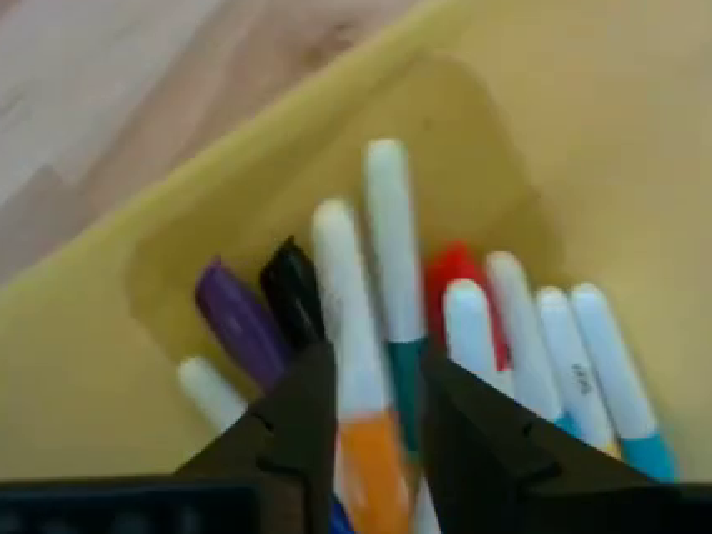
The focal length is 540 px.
What depth would a depth sensor at the camera report for the spot at pixel (x=594, y=305) in inches? No need to be exact. Leave out the unit. -> 6
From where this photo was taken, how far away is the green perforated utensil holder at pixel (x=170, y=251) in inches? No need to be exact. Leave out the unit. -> Not found
Depth of the yellow tray at pixel (x=627, y=155) from the viewer in inches? No need to be exact. Leave out the unit. -> 6
